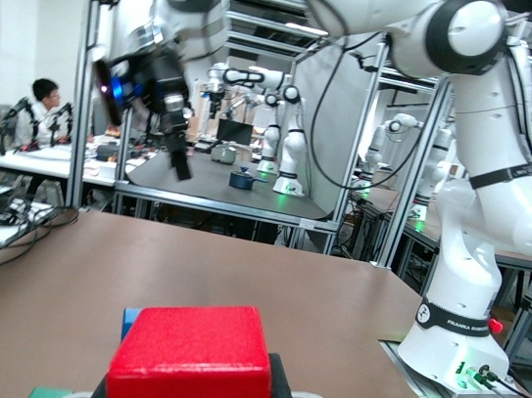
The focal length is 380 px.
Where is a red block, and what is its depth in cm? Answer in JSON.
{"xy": [189, 375], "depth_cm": 11.5}
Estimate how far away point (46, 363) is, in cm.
59.3
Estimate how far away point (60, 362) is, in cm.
59.9
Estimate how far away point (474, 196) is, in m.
0.702
